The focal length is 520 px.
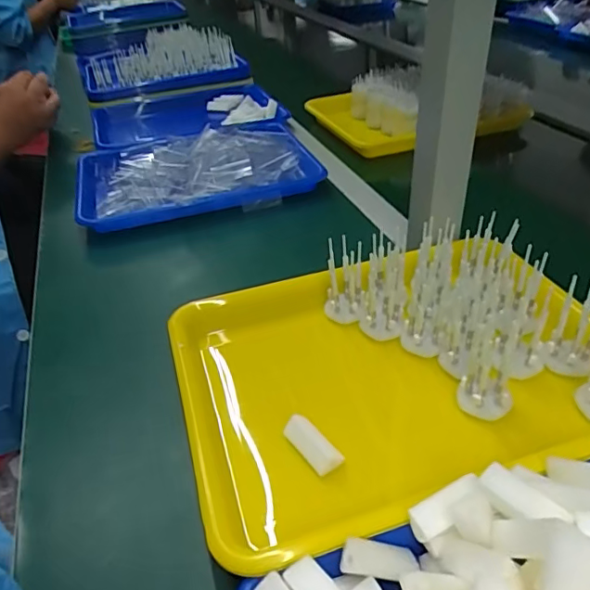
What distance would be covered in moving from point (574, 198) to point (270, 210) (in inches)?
68.40

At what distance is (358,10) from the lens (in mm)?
1901

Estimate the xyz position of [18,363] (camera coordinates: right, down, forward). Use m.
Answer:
(-0.480, 0.118, 0.897)

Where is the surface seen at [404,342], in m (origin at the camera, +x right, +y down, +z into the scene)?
(0.093, 0.040, 0.438)

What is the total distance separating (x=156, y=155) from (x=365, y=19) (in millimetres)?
1512

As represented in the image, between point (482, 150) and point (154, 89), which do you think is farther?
point (154, 89)

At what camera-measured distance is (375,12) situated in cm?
193.5

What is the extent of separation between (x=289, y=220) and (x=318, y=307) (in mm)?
211

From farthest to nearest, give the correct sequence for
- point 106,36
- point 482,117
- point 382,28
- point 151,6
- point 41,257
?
point 382,28
point 151,6
point 106,36
point 482,117
point 41,257

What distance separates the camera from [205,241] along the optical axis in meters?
0.640

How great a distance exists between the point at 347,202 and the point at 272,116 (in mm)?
310

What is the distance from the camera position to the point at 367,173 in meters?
0.867

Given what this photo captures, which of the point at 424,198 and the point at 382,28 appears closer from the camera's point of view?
the point at 424,198

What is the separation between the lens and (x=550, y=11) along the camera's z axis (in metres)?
1.492

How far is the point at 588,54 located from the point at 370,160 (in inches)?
34.22

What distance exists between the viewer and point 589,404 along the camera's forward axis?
0.366 metres

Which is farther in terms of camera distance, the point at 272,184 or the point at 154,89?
the point at 154,89

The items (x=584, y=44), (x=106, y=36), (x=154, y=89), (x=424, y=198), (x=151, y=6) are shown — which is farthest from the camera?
(x=151, y=6)

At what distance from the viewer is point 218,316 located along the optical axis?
1.555 ft

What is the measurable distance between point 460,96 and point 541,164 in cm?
158.8

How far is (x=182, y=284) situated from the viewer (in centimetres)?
57.8

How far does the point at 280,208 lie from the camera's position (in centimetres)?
69.1

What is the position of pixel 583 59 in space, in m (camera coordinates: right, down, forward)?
(0.746, -0.609, 1.341)
